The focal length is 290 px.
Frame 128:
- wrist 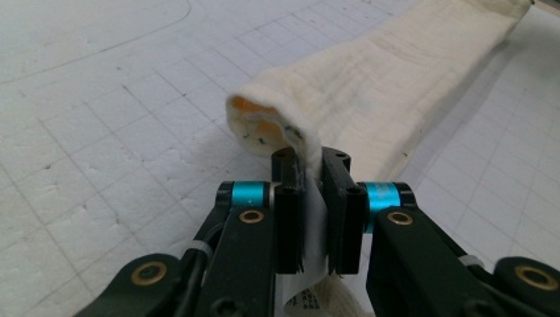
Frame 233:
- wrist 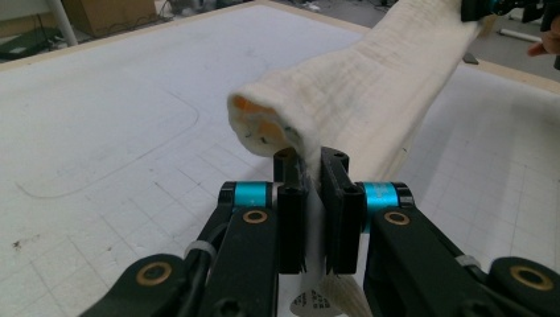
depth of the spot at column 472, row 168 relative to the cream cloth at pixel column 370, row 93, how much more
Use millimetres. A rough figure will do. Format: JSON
{"answer_mm": 64}
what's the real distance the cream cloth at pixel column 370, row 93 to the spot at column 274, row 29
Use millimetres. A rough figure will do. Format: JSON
{"answer_mm": 333}
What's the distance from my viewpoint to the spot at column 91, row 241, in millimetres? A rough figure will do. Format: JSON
{"answer_mm": 170}
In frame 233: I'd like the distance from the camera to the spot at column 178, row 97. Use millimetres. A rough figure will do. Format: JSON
{"answer_mm": 292}
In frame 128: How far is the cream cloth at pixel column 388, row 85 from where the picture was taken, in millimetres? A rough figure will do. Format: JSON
{"answer_mm": 177}
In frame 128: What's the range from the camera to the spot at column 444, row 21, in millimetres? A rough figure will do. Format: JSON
{"answer_mm": 229}
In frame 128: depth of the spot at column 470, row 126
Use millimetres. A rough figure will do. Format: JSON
{"answer_mm": 178}
